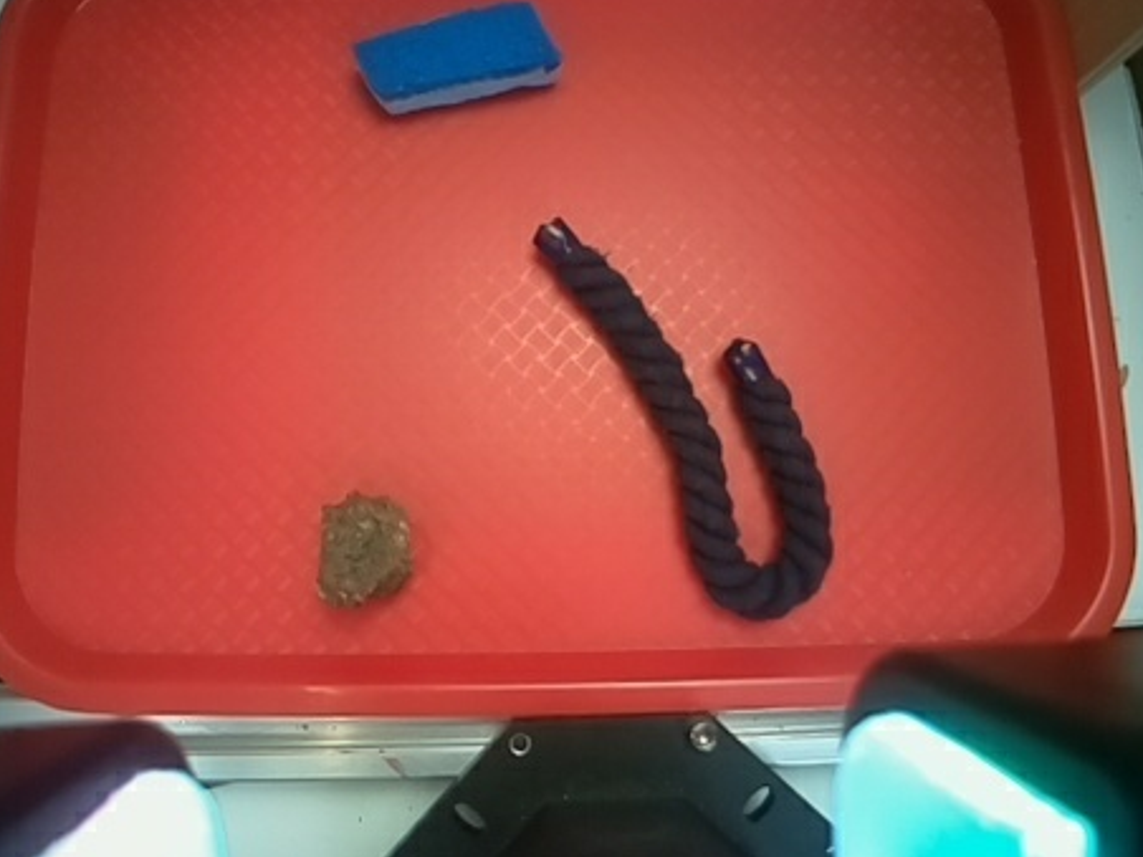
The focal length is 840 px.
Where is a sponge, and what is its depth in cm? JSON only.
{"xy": [458, 54], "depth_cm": 30.6}
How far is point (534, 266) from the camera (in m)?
0.308
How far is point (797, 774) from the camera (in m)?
0.290
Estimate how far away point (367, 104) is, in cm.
31.4
